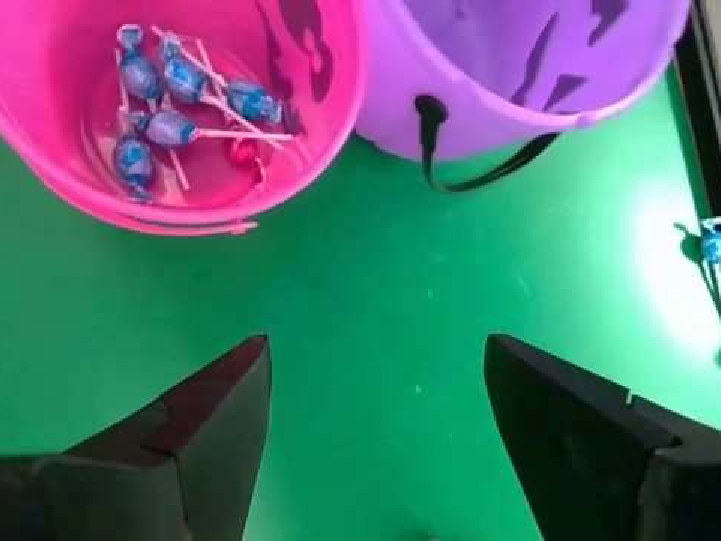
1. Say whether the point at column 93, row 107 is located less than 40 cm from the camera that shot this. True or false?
true
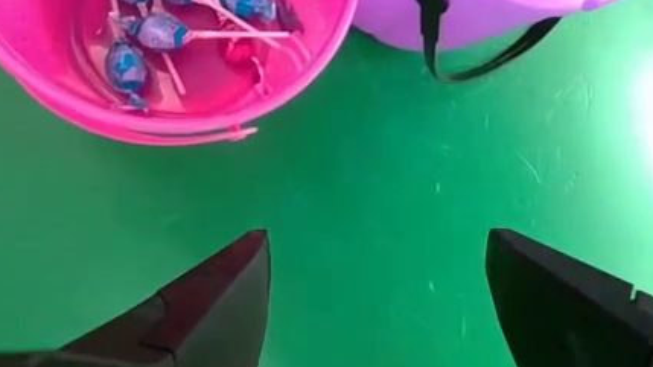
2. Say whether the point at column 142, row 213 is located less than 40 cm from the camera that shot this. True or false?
true
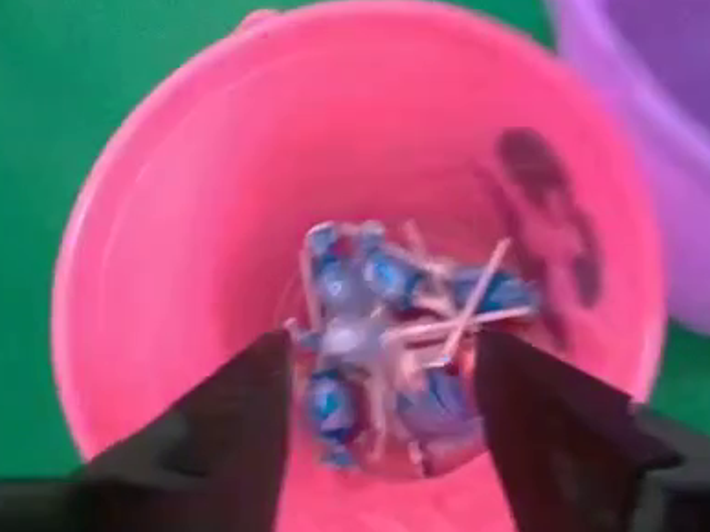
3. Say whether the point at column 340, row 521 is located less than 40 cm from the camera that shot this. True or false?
true
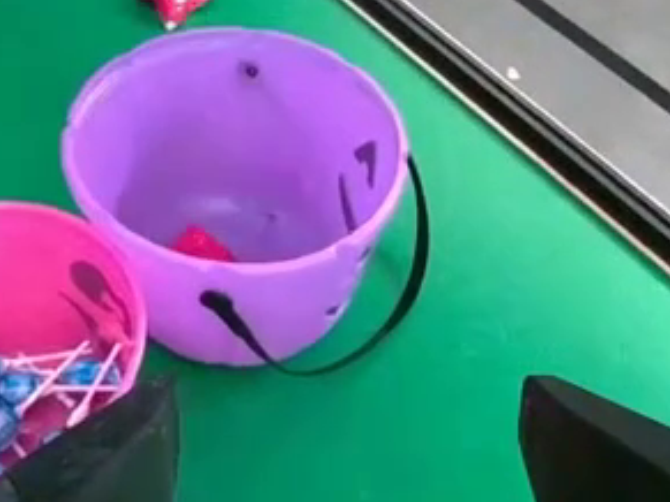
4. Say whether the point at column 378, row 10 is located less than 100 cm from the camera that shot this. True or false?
true
